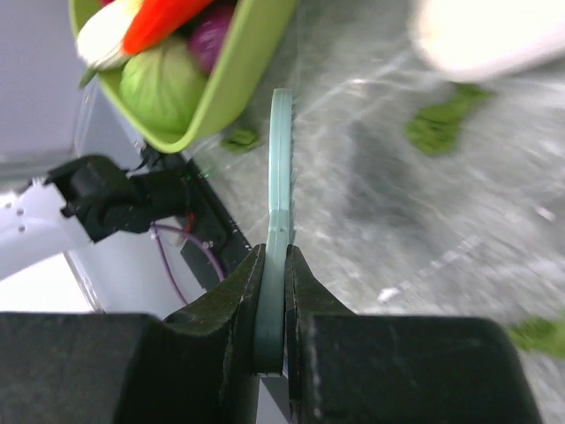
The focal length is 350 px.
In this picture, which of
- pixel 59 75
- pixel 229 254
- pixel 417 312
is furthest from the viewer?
pixel 59 75

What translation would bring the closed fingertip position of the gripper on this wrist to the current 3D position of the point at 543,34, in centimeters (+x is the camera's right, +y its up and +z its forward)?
(13.6, 10.9, 2.8)

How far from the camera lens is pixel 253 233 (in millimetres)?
411

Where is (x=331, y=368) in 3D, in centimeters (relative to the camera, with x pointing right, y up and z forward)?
(0.4, -1.4, 2.9)

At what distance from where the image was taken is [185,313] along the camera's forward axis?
0.076 m

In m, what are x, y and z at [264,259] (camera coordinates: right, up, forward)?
(-0.009, -0.017, 0.122)

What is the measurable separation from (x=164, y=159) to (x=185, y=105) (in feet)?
0.533

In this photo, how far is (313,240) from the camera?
357 millimetres

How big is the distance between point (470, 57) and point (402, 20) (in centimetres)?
9.0

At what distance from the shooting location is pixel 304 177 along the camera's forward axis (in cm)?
34.8

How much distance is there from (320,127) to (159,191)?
216mm

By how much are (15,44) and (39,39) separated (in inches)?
1.19

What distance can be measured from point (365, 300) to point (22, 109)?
2.019ft

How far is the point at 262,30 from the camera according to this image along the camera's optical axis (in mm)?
285

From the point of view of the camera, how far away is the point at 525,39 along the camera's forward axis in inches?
7.10

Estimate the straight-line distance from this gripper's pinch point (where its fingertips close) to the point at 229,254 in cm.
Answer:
30.8

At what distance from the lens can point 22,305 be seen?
810mm

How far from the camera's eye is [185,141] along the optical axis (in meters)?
0.324

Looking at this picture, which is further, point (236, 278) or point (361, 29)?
point (361, 29)

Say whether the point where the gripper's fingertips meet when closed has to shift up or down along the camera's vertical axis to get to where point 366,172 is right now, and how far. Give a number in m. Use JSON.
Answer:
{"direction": "up", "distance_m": 0.051}

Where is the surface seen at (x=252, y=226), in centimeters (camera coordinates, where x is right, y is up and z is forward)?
(-4.2, -1.9, 41.0)

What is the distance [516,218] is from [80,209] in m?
0.378

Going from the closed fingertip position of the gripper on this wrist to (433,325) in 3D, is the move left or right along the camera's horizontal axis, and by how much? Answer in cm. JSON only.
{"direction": "right", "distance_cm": 1.9}

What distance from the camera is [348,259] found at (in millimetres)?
335

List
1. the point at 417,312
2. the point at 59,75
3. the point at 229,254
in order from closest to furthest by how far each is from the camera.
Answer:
the point at 417,312 < the point at 229,254 < the point at 59,75

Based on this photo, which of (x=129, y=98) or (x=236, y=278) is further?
(x=129, y=98)

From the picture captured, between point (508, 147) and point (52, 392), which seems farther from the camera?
point (508, 147)
